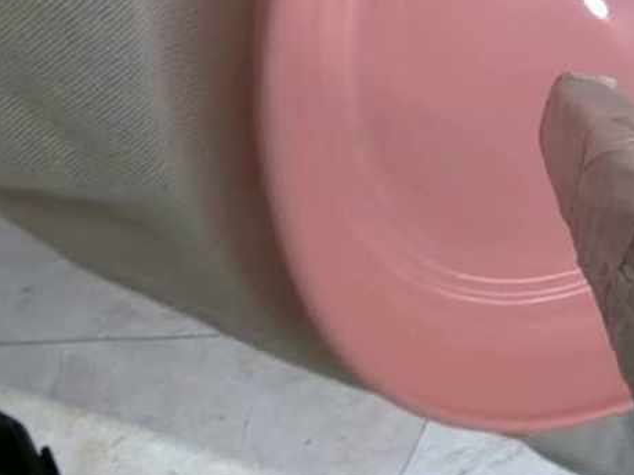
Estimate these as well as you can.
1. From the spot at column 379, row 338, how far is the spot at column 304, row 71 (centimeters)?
5.5 cm or so.
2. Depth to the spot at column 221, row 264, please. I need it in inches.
It's about 6.0 in away.
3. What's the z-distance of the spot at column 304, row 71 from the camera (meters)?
It's about 0.124 m away.
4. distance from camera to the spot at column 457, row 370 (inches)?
I'd estimate 7.0 in.
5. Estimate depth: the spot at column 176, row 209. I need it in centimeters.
I'd estimate 14.0 cm.
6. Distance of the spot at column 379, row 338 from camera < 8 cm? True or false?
False.
